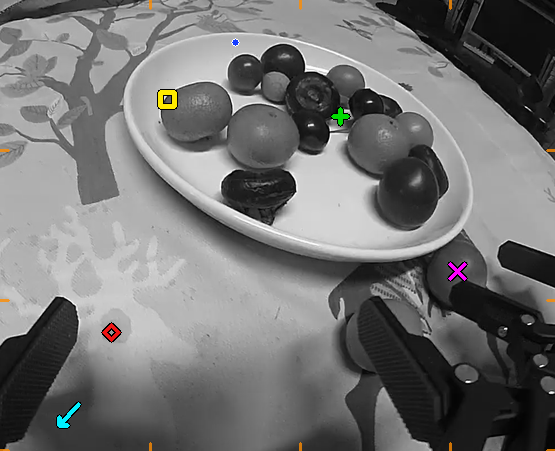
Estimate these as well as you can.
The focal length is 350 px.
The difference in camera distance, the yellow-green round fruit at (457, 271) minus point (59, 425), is 2.9 inches.
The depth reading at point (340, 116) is 11.0 inches.
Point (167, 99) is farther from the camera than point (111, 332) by 2.1 inches.
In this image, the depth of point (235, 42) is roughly 11.2 inches.
